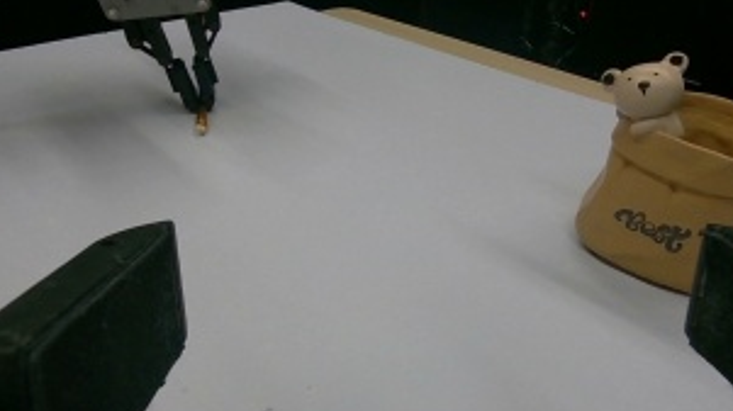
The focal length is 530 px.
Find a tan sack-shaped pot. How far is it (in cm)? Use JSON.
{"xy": [678, 183], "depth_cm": 22.9}
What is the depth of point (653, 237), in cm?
24.5
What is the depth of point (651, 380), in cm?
21.3
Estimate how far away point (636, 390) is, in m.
0.210
